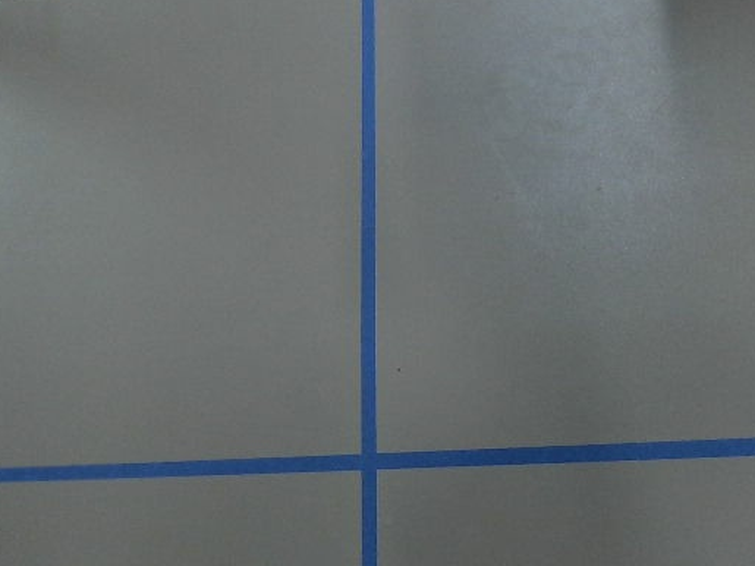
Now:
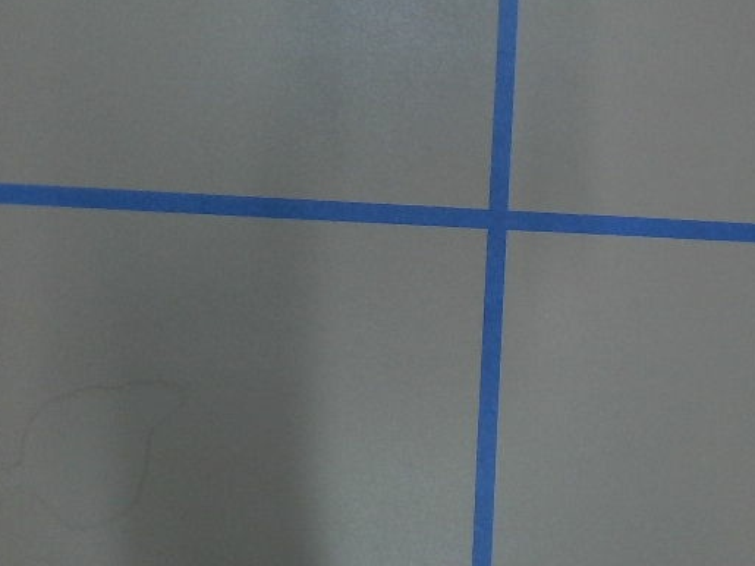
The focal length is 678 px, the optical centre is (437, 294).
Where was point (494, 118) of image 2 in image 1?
out of view
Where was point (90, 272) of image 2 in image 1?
[706, 514]
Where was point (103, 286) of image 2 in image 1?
[721, 527]
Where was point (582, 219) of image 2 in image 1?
out of view
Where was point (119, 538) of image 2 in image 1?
out of view
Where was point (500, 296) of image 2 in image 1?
out of view
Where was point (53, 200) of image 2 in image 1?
[664, 453]
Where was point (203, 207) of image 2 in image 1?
out of view
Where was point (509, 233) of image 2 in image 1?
out of view
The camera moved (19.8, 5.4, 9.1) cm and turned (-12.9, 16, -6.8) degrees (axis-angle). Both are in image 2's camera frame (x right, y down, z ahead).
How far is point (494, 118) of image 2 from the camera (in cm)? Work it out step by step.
Match in image 1: out of view, so can't triangulate
Depth by eye ≈ 34.8 cm
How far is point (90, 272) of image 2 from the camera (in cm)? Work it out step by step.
Match in image 1: (706, 514)
Lens distortion: small
With the camera's turn undone = (706, 514) rotated by (12.9, -16, 6.8) degrees = (480, 362)
Shift in x = 480 − 90 = 390 px
Pixels from centre = 480 − 437 = 43 px
Depth = (focal length × move right − pixels from centre × move ahead) ÷ shift = (678 × 19.8 − 43 × 9.1) ÷ 390 = (13424.4 − 391.3) ÷ 390 = 13033.1 ÷ 390 = 33.4 cm
